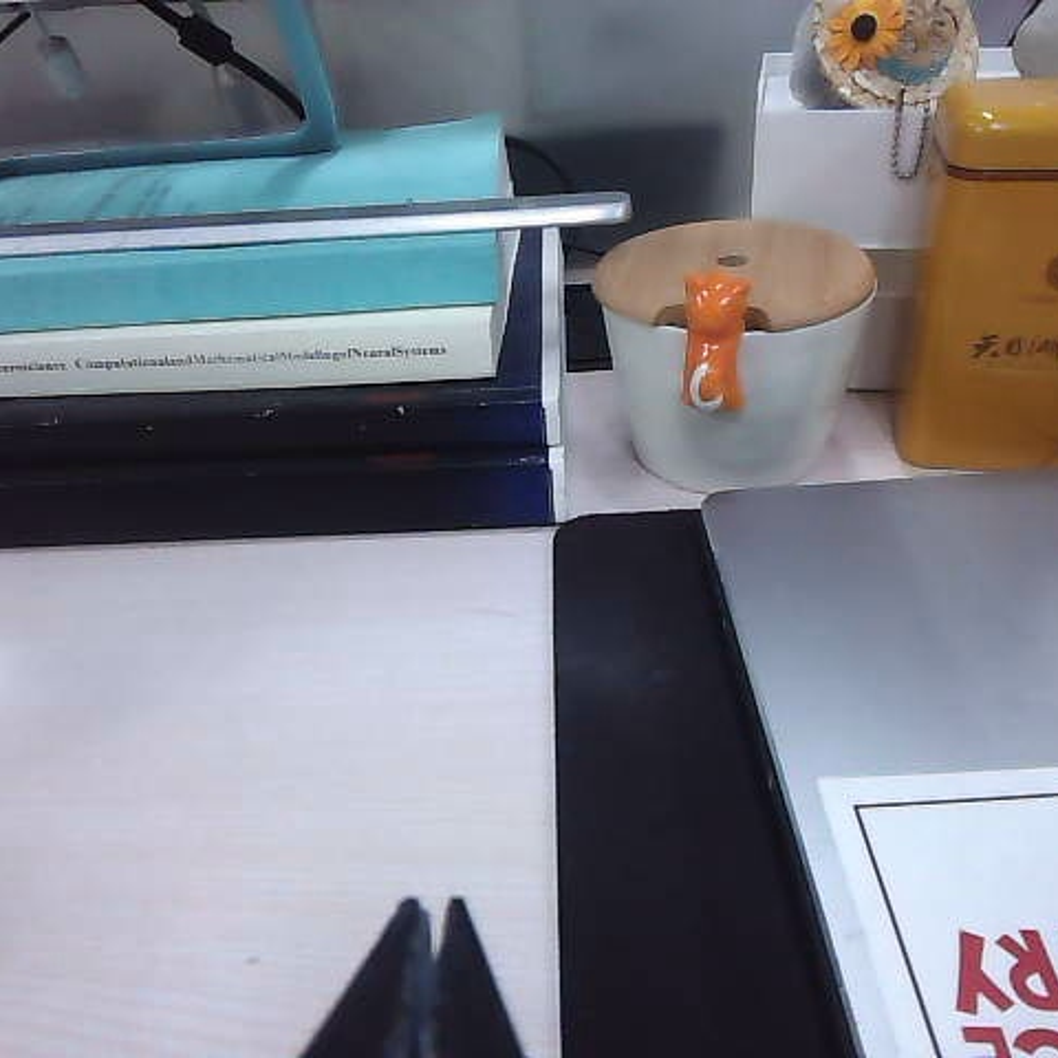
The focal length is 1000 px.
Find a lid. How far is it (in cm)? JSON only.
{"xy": [805, 274], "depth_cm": 37.0}
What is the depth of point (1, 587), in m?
0.37
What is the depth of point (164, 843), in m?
0.27
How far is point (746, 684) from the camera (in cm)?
28.2
